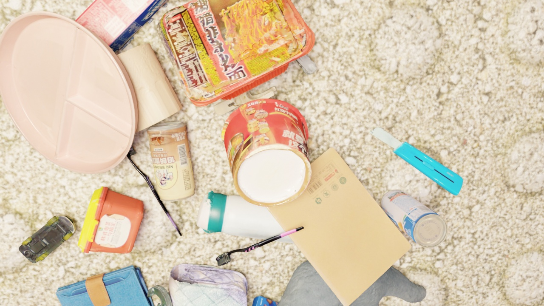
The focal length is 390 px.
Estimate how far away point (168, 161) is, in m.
0.58
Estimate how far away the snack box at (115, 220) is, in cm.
60.7
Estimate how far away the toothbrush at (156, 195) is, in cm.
63.5
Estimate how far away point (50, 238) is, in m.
0.60
